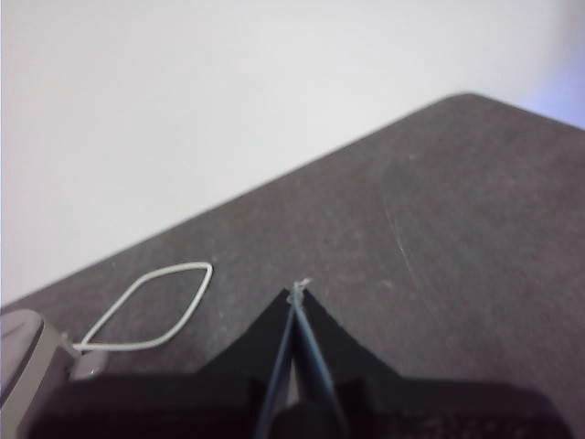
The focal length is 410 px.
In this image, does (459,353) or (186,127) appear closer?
(459,353)

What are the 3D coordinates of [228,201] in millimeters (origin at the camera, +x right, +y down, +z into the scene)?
(-139, -32, 809)

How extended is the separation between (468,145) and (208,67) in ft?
1.41

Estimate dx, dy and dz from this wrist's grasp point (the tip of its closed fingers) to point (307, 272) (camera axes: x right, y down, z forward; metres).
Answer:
(0.010, 0.044, 0.399)

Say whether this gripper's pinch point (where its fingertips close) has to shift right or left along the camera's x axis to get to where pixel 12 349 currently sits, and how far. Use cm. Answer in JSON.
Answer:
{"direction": "left", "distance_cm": 20.8}

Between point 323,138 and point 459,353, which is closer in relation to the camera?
point 459,353

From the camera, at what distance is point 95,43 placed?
0.63 m

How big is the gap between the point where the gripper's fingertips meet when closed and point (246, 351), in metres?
0.05

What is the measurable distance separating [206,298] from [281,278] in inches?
4.53

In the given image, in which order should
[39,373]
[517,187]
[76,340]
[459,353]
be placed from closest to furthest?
[39,373], [459,353], [517,187], [76,340]

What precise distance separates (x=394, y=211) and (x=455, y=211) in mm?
82

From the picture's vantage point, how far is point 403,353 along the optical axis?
1.246 ft

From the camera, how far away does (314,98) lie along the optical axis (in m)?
0.74

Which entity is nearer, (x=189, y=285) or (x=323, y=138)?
(x=189, y=285)

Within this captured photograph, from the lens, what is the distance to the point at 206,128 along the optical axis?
2.389 feet

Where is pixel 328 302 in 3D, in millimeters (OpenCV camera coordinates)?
(33, 96, 471)

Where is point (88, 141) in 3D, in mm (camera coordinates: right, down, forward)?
(-358, -130, 701)

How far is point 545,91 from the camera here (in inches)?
32.15

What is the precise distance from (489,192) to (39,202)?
734 millimetres

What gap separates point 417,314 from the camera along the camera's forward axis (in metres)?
0.41

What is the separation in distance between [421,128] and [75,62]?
22.75 inches

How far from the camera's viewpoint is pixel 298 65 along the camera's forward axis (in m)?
0.70

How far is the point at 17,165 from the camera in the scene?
0.70 m

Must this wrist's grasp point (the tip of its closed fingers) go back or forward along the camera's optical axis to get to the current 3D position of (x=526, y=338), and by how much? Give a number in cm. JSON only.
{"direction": "forward", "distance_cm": 21.3}

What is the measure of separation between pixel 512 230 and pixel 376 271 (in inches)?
6.04

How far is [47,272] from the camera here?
0.81 m

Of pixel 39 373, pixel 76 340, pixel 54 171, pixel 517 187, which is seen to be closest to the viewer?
pixel 39 373
